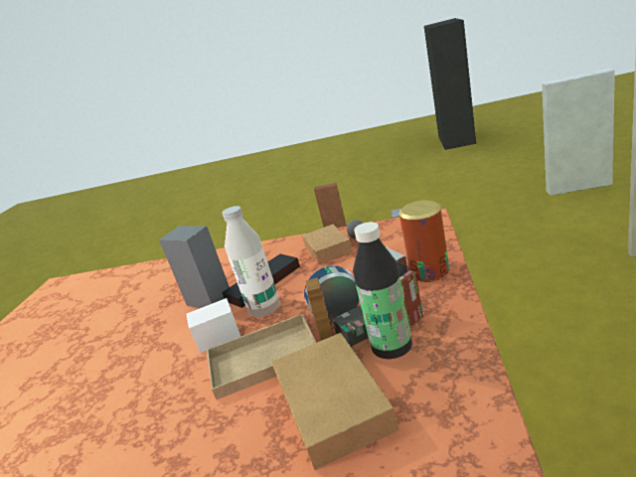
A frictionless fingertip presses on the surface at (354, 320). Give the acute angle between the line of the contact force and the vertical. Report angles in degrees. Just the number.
0
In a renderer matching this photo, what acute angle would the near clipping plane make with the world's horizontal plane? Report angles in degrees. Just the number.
66
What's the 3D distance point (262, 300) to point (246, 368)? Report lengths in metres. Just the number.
0.137
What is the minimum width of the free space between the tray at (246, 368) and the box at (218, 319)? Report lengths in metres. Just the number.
0.026
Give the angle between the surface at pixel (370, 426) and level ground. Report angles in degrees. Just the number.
90
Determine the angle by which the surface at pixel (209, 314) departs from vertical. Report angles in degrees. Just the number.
88
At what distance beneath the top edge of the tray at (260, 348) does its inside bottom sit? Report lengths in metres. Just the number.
0.017
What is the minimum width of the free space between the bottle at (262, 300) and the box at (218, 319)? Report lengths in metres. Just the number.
0.028
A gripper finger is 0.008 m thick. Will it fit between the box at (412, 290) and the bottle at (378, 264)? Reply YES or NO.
YES
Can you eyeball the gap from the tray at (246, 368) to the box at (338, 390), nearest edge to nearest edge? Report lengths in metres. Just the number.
0.008
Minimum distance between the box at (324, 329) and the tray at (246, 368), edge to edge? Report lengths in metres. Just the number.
0.008
